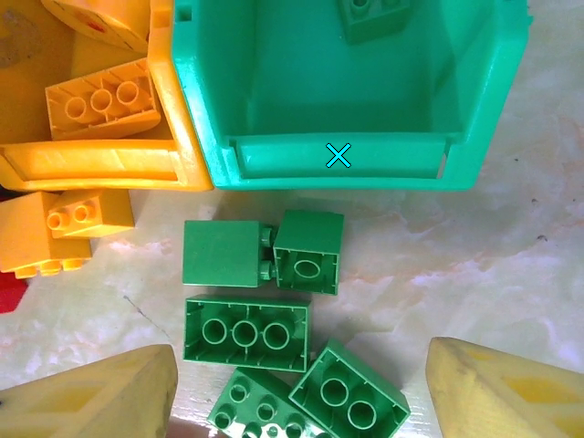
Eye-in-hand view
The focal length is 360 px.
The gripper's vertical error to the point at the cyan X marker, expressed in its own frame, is 32 mm up.
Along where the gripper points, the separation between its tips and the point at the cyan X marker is 85 mm.
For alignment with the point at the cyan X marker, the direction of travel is right.
